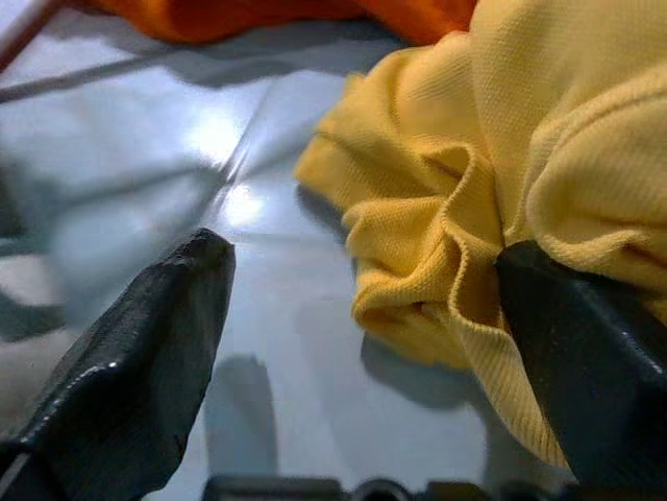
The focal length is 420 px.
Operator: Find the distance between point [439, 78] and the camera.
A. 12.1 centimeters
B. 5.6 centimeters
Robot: A.
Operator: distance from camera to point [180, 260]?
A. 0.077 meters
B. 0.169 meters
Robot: A.
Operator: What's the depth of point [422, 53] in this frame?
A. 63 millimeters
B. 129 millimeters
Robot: B.
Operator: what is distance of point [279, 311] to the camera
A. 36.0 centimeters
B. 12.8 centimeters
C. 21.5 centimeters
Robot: B.
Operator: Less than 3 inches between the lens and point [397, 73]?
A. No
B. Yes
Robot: A.
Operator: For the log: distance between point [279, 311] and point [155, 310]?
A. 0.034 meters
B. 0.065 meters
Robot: B.
